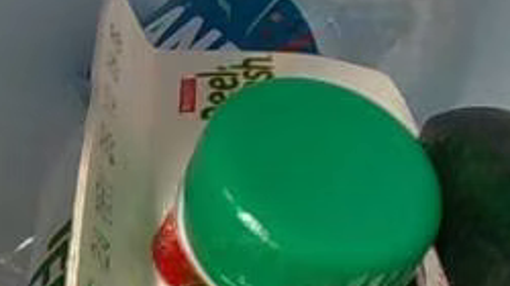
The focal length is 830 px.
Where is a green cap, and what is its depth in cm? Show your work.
Position in the image: (313, 199)
Endpoints: (198, 141), (414, 269)
Apparent span = √((414 - 198)² + (269 - 141)²) = 251 px
Actual span ≈ 2.5 cm
Distance = focal length × actual span / apparent span = 830 × 2.5 / 251 = 8.3 cm
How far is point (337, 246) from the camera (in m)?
0.081
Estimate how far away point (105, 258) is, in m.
0.091
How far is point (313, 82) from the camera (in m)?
0.094
